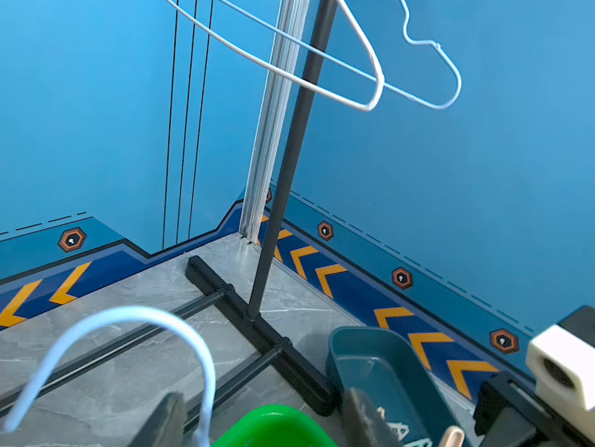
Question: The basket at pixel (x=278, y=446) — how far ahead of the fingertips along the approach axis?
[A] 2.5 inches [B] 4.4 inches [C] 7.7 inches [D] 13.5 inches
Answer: C

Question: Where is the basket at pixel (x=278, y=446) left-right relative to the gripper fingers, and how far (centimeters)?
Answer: Right 1.5 centimeters.

